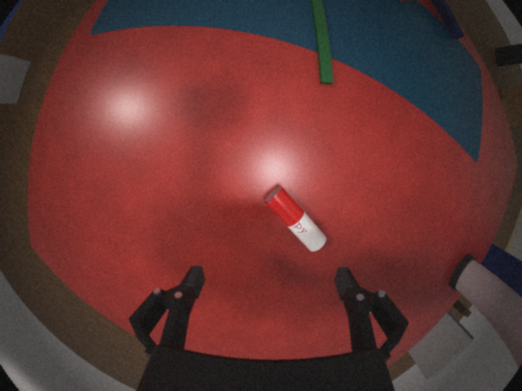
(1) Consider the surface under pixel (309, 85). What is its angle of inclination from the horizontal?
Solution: 0 deg
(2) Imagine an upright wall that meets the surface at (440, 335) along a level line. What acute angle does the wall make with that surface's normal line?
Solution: 90 deg
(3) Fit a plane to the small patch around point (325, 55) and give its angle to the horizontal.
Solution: 0 deg
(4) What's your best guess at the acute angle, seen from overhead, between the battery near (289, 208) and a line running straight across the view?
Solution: 48 deg
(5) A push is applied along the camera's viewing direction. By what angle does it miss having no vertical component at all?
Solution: 75 deg
